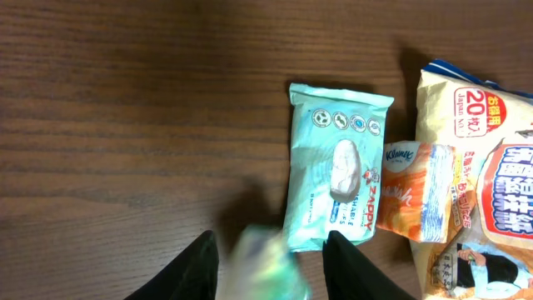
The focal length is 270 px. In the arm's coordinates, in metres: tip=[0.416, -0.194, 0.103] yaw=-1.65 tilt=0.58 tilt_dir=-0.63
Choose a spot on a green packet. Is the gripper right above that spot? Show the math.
Green packet: pixel (339, 115)
Where the gripper would land: (218, 200)
Gap right in the image ≈ 0.082 m
Gap up in the image ≈ 0.064 m
Image right, in the arm's axes = (cos(yaw), sin(yaw)) = (cos(-1.65), sin(-1.65)) = (-0.079, -0.997)
Image up, in the arm's axes = (-sin(yaw), cos(yaw)) = (0.997, -0.079)
Move = gap right · image right + gap up · image up = 0.082 · (-0.079, -0.997) + 0.064 · (0.997, -0.079) = (0.057, -0.087) m
Goal = tip + move = (0.416, -0.194) + (0.057, -0.087) = (0.473, -0.281) m
Distance to move = √(0.057² + (-0.087)²) = 0.104 m
Lined up (within 0.02 m)? 0.104 ≥ 0.02, so no
